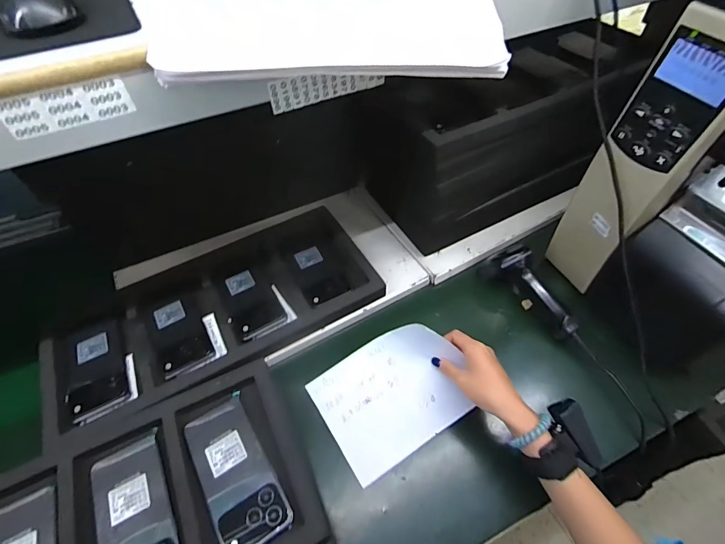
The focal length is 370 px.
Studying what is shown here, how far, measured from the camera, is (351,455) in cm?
49.4

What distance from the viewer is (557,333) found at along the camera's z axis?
58.0cm

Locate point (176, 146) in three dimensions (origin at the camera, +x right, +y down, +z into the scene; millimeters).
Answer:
(-370, -250, 740)

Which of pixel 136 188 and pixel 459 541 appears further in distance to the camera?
pixel 136 188

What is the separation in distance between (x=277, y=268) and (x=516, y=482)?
459mm

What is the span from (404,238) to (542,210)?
27.6 centimetres

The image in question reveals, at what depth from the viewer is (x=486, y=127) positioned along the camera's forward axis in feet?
1.620

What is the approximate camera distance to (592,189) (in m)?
0.499

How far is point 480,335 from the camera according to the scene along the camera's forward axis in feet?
1.913

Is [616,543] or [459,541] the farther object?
[459,541]

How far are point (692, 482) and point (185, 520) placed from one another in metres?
1.532

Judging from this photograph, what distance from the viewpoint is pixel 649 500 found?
45.84 inches

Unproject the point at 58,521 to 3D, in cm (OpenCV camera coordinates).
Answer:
(-32.2, 26.4, 39.4)

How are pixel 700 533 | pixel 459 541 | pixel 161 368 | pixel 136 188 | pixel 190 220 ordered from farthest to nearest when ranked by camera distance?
1. pixel 700 533
2. pixel 190 220
3. pixel 136 188
4. pixel 161 368
5. pixel 459 541

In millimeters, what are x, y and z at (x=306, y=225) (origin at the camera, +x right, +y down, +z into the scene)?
(-101, -84, 668)

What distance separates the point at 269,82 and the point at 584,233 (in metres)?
0.472

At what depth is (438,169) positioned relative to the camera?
0.510 metres

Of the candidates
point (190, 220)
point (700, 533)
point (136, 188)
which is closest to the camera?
point (136, 188)

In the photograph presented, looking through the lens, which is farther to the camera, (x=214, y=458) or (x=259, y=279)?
(x=259, y=279)

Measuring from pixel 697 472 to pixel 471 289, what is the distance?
4.029 ft

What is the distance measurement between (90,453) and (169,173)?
0.522m

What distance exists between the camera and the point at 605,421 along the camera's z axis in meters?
0.537

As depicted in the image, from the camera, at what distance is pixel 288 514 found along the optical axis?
402mm
